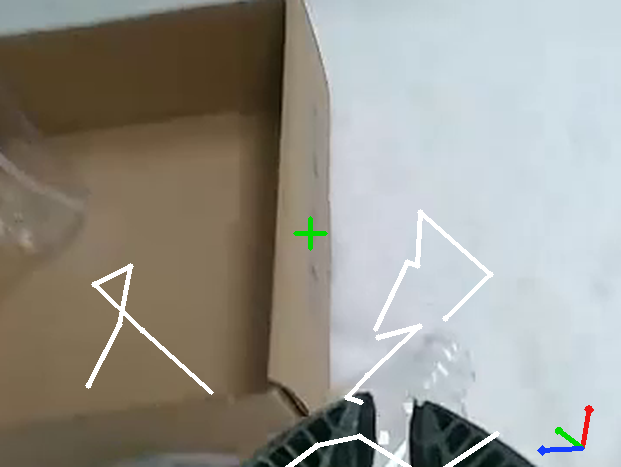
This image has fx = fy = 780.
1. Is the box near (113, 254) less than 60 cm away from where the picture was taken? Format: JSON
{"result": true}
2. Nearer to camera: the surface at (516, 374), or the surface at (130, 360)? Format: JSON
{"result": "surface at (516, 374)"}
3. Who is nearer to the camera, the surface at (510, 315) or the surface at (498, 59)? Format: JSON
{"result": "surface at (510, 315)"}
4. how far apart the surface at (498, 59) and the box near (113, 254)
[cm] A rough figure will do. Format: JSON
{"result_cm": 21}
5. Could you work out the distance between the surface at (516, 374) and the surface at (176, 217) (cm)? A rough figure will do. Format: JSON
{"result_cm": 17}
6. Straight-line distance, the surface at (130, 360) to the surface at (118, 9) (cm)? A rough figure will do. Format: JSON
{"result_cm": 23}
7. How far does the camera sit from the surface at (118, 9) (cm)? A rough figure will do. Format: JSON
{"result_cm": 47}
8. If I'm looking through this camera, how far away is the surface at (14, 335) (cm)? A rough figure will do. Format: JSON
{"result_cm": 36}
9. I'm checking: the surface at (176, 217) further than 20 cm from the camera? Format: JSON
{"result": true}
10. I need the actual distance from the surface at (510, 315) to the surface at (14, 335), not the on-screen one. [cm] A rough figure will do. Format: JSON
{"result_cm": 21}
